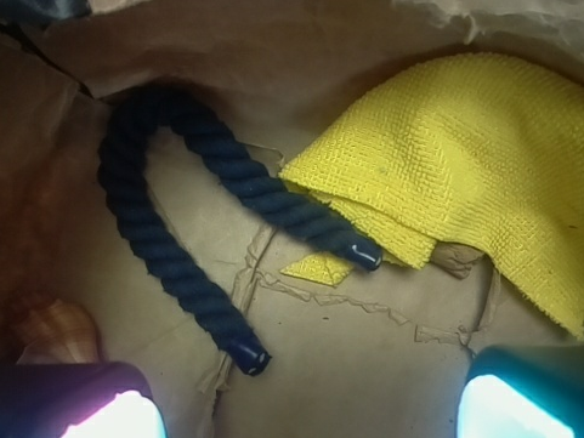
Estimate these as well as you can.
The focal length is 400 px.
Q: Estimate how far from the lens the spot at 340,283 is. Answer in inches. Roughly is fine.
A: 7 in
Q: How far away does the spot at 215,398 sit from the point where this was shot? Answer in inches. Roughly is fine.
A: 7 in
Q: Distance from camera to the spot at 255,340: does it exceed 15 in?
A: no
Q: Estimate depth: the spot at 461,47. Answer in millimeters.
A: 127 mm
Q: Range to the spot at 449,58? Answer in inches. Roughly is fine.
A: 5 in
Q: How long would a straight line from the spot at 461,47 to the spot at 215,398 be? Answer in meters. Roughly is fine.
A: 0.17 m
